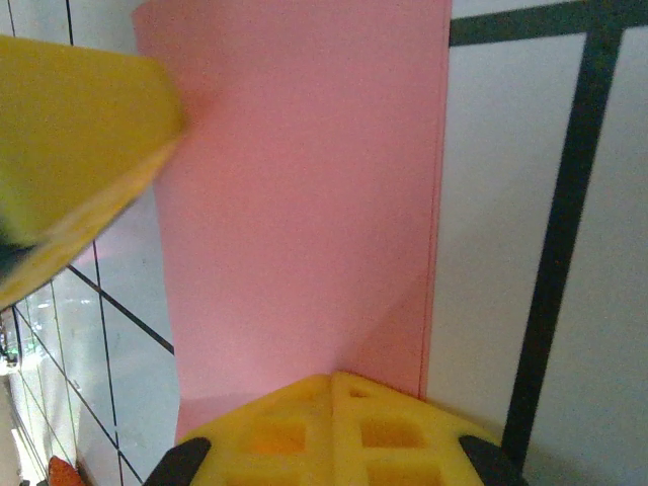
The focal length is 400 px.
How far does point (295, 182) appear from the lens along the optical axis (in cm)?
8.6

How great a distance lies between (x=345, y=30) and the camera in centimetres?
7.0

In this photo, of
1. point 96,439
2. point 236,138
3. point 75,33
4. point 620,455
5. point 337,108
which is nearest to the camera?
point 620,455

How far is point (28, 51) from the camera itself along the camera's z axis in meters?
0.06

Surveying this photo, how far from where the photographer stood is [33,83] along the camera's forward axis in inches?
2.50

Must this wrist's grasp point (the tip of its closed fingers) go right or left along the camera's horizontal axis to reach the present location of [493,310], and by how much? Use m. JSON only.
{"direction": "right", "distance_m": 0.024}

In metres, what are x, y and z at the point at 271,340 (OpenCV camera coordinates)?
(-0.013, 0.024, 0.103)

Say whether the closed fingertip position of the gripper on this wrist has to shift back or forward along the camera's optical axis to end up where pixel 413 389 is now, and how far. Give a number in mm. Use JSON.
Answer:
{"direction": "back", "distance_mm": 18}

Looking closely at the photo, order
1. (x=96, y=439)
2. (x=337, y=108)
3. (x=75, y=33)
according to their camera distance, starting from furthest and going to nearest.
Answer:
1. (x=96, y=439)
2. (x=75, y=33)
3. (x=337, y=108)

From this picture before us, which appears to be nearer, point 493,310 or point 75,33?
point 493,310

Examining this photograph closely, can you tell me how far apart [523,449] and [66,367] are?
1.035 feet

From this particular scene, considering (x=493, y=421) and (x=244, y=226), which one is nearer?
(x=493, y=421)

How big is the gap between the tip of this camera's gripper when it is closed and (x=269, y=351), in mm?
21

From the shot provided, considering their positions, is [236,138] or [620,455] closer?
[620,455]

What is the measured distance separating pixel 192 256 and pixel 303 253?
5.0 cm

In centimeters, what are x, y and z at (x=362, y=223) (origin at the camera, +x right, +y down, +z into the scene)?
(0.7, -0.5, 7.5)

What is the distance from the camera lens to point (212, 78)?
99 mm

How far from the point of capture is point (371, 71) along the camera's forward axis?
0.07 metres

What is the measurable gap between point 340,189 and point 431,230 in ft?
0.07

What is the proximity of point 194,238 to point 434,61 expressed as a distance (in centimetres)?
8.6

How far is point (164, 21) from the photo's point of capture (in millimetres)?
109

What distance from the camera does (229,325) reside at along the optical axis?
116 mm

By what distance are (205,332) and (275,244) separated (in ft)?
0.17

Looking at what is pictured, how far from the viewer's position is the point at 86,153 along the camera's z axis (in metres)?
0.07

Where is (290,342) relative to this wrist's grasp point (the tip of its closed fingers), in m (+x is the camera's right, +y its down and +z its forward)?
(-0.010, -0.011, 0.005)

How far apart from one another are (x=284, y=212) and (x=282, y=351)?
36 mm

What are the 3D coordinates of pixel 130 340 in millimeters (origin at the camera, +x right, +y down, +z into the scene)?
(-87, 42, 179)
